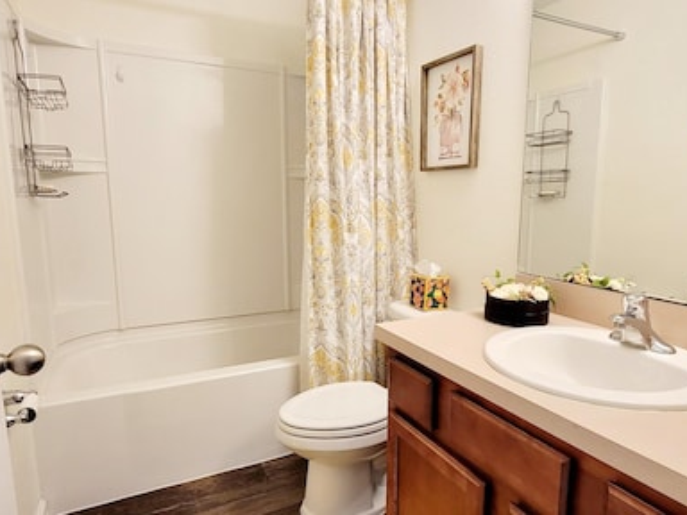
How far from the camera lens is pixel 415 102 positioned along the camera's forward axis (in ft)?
6.66

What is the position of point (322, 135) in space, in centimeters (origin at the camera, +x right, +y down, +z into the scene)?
(-8, -51, 186)

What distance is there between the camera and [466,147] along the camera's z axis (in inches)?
68.7

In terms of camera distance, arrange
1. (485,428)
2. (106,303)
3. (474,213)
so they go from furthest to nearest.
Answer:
(106,303), (474,213), (485,428)

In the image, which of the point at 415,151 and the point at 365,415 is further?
the point at 415,151

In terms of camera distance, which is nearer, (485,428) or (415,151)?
(485,428)

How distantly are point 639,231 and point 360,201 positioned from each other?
108 cm

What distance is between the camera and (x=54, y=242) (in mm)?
2288

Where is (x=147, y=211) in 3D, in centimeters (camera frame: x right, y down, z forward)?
(-106, -25, 248)

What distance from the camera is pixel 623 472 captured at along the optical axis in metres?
0.65

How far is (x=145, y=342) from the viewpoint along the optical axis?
253 centimetres

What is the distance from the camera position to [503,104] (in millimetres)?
1608

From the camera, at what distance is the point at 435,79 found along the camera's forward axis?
6.22ft

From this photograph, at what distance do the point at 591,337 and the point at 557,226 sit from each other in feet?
1.44

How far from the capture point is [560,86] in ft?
4.52

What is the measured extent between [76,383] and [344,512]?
57.7 inches

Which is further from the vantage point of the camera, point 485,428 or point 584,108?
point 584,108

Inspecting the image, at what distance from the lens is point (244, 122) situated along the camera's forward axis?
2624 mm

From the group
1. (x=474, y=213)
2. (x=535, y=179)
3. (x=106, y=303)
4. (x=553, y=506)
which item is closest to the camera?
(x=553, y=506)

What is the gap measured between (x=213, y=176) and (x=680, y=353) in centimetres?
233

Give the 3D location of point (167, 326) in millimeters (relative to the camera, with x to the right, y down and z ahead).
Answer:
(-1003, 395, 2603)

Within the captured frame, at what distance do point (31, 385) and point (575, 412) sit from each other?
188 cm

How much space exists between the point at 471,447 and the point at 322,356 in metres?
1.08
